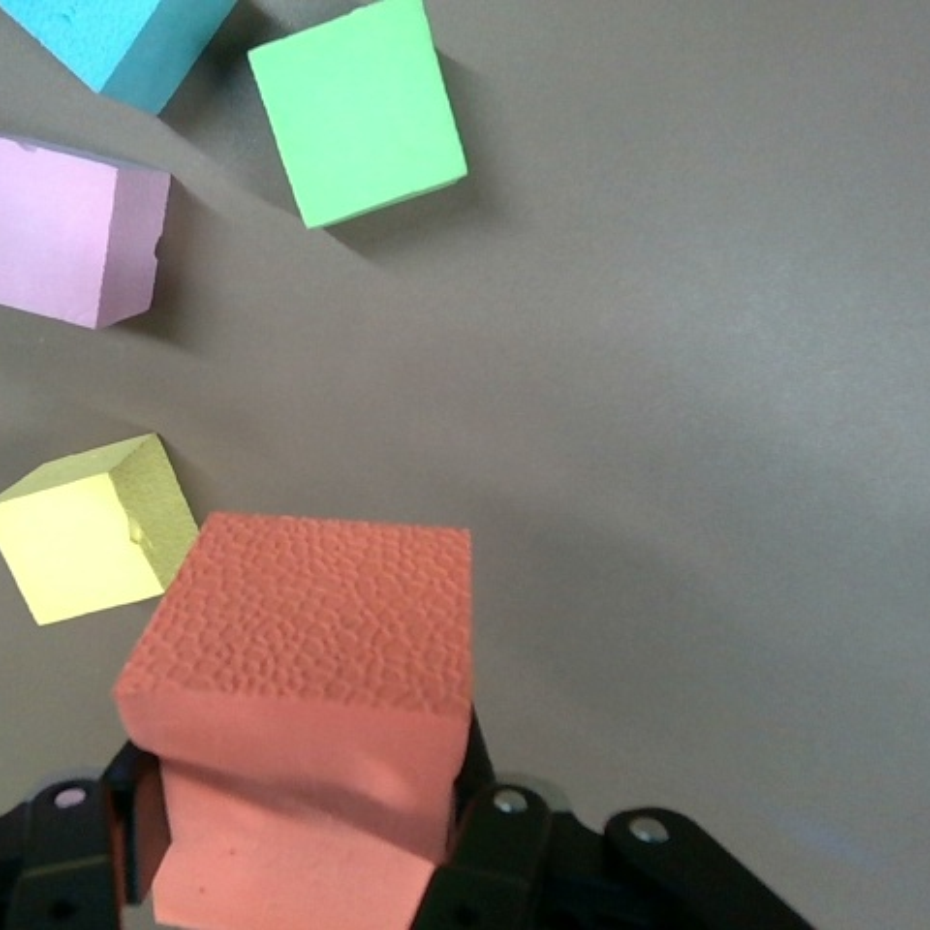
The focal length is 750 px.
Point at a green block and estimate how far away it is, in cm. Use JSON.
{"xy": [355, 113], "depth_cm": 25.3}
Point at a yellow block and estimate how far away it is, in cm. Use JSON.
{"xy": [93, 527], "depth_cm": 31.6}
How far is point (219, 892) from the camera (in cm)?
13.8
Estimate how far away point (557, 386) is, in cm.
33.8
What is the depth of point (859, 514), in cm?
34.6
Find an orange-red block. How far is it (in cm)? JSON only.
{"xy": [307, 679], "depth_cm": 11.8}
